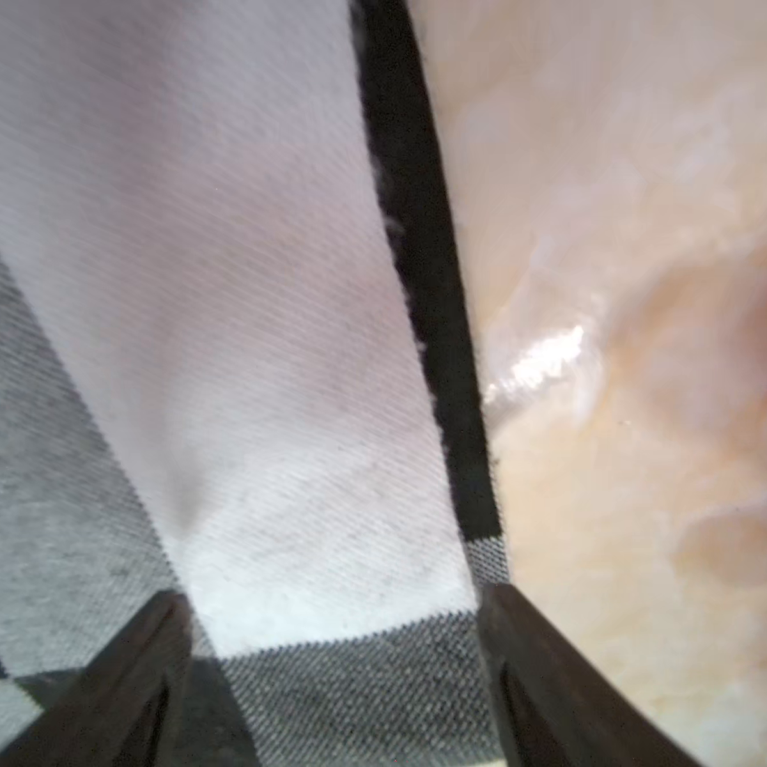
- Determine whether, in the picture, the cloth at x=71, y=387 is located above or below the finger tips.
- The cloth at x=71, y=387 appears above the finger tips in the picture.
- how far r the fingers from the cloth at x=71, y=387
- 8.0 cm, roughly.
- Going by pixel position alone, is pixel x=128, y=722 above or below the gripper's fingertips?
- Pixel x=128, y=722 appears below the gripper's fingertips in the image.
